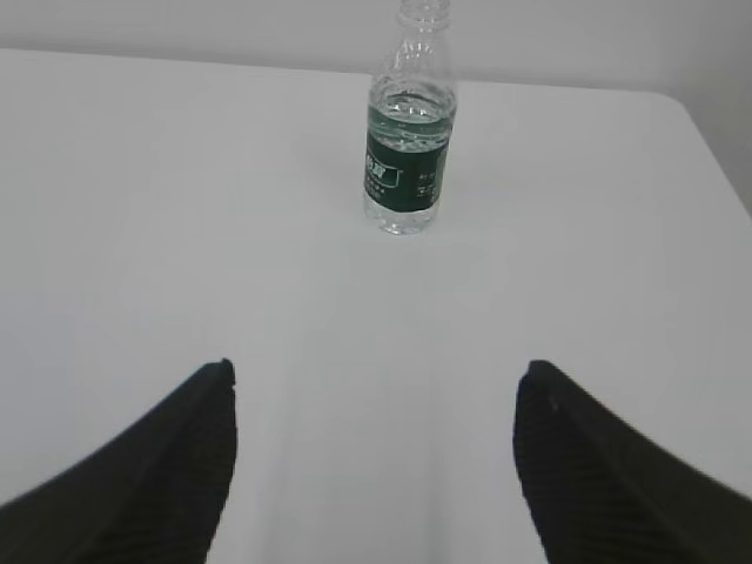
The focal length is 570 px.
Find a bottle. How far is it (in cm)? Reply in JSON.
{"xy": [414, 88], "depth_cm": 36.7}
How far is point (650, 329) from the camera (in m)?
0.392
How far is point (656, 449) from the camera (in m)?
0.085
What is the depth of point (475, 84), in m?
0.606
